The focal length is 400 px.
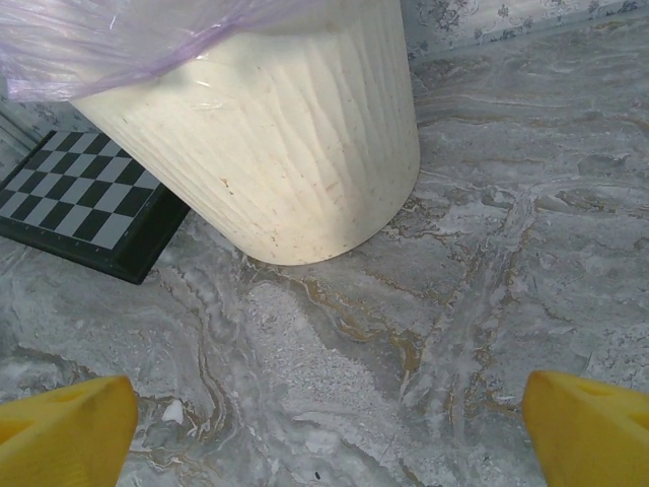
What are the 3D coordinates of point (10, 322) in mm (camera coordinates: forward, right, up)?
(468, -376, -93)

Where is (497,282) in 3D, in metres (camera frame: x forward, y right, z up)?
(0.289, 0.126, -0.028)

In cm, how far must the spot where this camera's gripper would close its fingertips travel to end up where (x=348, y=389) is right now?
20.4

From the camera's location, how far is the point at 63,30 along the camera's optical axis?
14.8cm

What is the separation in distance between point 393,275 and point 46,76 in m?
0.253

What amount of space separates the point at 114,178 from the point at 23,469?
0.487 metres

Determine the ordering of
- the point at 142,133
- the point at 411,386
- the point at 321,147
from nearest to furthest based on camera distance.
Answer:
the point at 142,133 → the point at 321,147 → the point at 411,386

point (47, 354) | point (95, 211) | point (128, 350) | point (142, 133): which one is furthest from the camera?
point (95, 211)

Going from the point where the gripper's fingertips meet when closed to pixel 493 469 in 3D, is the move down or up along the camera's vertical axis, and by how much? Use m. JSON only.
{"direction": "down", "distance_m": 0.096}

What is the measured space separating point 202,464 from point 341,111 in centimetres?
26.9

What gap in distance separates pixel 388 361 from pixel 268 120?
185 millimetres

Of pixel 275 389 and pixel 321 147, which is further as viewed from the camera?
pixel 275 389

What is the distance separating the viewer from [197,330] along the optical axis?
0.362 m

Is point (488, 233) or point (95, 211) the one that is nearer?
point (488, 233)

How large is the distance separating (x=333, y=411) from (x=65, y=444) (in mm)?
230

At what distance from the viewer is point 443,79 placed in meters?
0.433

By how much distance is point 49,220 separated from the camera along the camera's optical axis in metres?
0.485

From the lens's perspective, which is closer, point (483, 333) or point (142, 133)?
point (142, 133)

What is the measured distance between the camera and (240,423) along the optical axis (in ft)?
0.980

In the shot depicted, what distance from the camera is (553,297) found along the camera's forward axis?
269 millimetres

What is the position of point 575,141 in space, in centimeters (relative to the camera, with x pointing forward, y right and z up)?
(33.1, 21.1, 8.7)

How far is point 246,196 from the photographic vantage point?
10.17 inches

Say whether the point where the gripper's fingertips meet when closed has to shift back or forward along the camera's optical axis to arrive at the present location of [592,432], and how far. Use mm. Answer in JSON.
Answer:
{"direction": "back", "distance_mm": 23}

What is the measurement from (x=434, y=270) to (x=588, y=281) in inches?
4.08

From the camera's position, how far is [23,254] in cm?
54.0

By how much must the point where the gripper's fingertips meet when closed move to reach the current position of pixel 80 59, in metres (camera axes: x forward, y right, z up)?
(0.064, -0.100, 0.110)

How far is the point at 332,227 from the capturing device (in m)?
0.312
